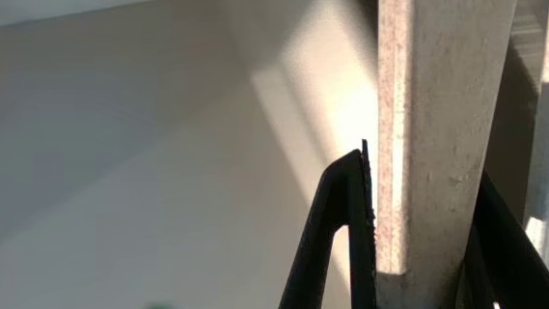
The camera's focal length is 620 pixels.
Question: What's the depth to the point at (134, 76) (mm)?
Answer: Maybe 870 mm.

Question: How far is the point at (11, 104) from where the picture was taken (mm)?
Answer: 781 mm.

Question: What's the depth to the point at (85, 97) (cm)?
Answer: Depth: 82.7 cm.

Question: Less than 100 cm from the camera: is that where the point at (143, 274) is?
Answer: Yes

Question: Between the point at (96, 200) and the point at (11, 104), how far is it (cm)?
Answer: It's about 15.0 cm.

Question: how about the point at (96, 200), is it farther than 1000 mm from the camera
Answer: No

